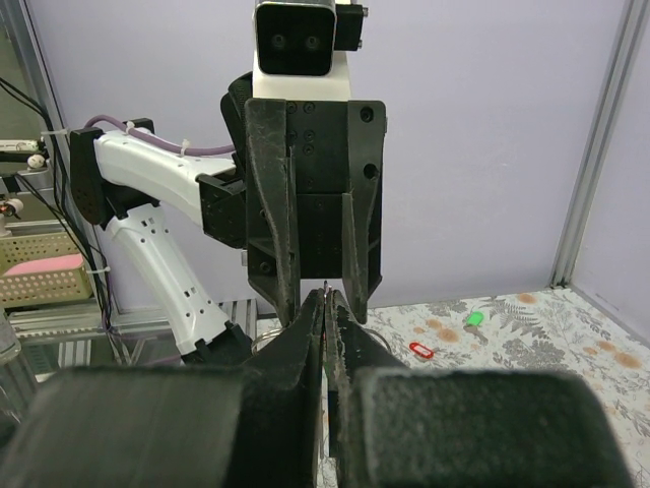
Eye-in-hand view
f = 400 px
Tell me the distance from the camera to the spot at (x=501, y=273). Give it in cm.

93.9

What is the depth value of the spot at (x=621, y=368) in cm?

66.8

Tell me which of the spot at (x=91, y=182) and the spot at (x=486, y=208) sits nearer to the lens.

spot at (x=91, y=182)

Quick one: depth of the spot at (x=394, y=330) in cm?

76.6

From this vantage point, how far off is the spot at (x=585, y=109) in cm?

78.7

